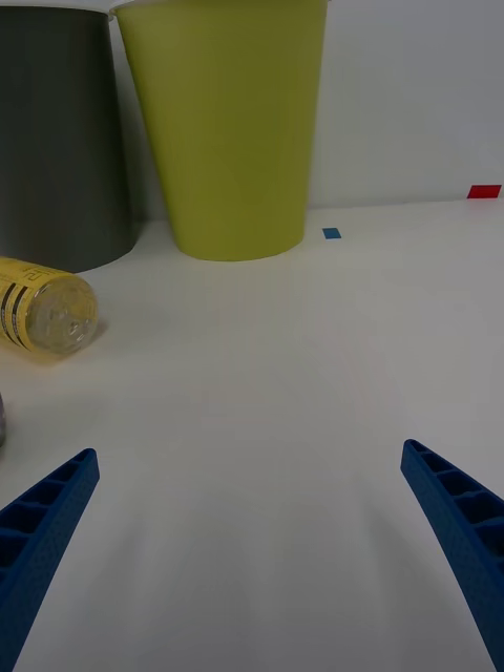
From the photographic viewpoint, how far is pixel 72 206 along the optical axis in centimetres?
41.2

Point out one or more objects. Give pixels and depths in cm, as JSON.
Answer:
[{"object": "light green bin", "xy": [230, 127], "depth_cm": 36.5}, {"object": "yellow plastic bottle", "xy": [44, 307], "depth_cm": 28.2}, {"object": "gray bin", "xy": [58, 142], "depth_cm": 37.6}]

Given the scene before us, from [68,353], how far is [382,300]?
0.261 meters

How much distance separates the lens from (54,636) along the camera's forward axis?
15.6 centimetres

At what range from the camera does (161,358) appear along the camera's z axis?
0.305 meters

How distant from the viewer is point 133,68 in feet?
1.228

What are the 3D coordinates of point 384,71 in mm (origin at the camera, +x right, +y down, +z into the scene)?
(163, -322, 496)

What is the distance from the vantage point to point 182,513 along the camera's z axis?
0.197 metres

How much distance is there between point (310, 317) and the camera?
34.1cm

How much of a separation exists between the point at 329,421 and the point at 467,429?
77 millimetres

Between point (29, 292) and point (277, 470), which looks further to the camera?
point (29, 292)

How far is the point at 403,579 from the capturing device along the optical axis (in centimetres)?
16.7

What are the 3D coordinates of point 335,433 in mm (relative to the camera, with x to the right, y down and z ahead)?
(48, 55, 235)

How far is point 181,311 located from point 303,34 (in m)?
0.257

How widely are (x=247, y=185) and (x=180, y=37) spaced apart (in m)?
0.129

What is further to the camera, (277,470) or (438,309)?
(438,309)

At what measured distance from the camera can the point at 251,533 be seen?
18.7 centimetres
